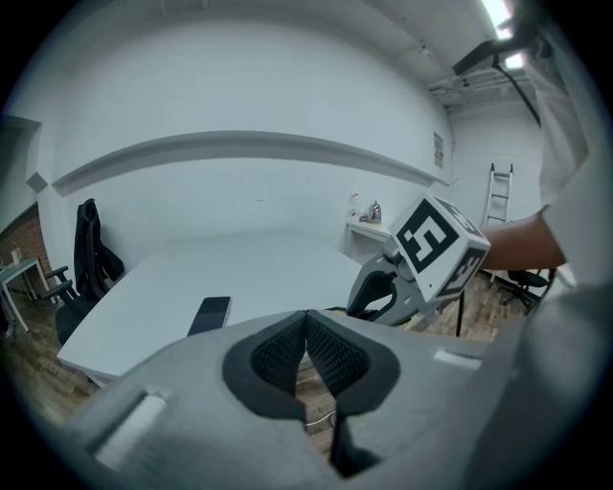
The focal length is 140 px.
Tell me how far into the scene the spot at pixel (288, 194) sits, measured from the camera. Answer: The depth is 117.1 cm.
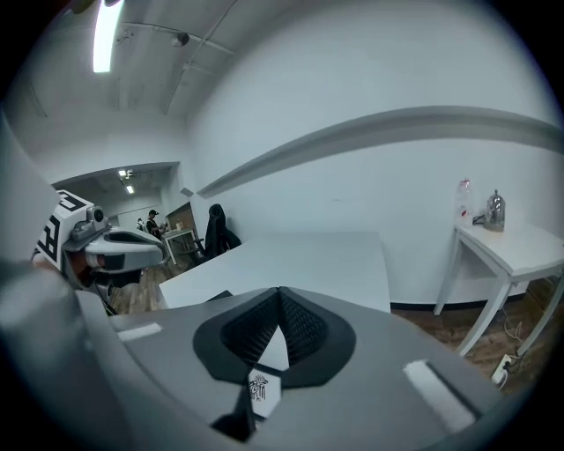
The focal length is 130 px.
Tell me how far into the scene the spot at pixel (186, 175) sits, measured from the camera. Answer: The depth is 214.7 cm.
